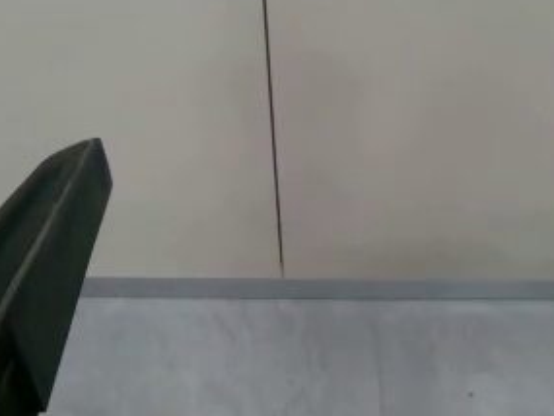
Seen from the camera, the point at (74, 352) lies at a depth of 87.5 centimeters.
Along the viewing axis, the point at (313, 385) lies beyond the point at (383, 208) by 12.2 centimeters.
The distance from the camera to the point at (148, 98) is 60.4 centimeters.
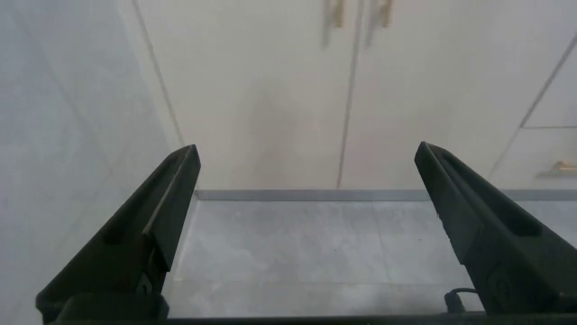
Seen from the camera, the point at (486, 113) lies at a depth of 66.0 centimeters.
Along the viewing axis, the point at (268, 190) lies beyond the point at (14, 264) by 58.1 centimeters.
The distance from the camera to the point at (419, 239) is 84.9 centimeters.
